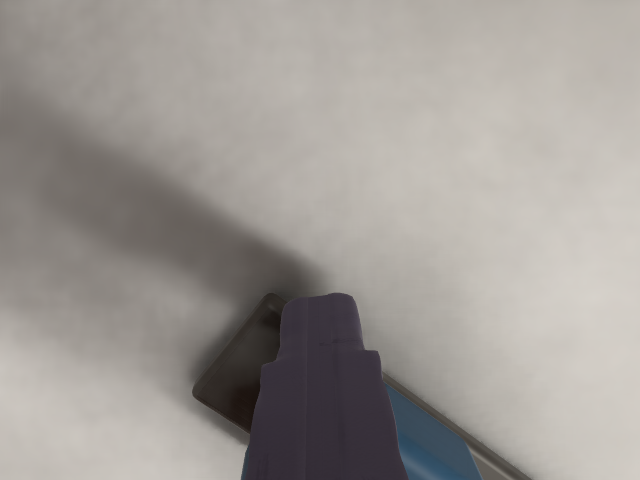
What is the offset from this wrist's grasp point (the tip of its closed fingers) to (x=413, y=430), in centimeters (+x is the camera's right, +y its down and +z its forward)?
(2.6, 3.0, -1.0)

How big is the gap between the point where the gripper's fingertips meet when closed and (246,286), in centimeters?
3.2

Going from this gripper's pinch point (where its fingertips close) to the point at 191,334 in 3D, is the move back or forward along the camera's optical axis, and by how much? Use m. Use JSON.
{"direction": "forward", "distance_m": 0.021}

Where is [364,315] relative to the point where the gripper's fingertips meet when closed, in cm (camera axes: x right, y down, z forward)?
(1.5, 0.1, 2.1)

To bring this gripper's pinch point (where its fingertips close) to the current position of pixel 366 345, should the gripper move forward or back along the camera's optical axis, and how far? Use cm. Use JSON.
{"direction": "forward", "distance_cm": 2.4}

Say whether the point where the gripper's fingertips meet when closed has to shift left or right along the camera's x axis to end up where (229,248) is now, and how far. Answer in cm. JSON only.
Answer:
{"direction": "left", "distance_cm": 3.0}

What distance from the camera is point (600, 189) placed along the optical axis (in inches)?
6.99

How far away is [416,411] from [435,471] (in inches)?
0.93

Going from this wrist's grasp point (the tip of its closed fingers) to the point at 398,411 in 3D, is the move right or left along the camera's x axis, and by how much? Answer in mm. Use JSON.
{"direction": "right", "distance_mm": 23}

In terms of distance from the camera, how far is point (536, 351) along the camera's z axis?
0.19m

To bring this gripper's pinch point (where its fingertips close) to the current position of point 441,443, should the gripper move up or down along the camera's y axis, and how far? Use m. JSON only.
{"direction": "down", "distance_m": 0.036}

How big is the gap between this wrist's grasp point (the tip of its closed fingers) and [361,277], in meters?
0.03

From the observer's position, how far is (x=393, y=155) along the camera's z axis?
173 millimetres

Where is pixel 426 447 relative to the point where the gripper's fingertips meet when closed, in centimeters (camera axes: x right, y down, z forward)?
(2.9, 3.3, -1.4)

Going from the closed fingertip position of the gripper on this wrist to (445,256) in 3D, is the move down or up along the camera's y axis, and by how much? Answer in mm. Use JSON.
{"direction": "up", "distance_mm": 19}

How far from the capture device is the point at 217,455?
20.0 cm

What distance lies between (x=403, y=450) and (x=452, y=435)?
1.37 inches

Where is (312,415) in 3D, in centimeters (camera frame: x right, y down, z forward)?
(-0.1, 3.4, 10.7)

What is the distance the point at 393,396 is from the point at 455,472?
2.7 centimetres

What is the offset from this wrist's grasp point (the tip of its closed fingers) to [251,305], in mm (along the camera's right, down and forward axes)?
(-24, -2, 19)
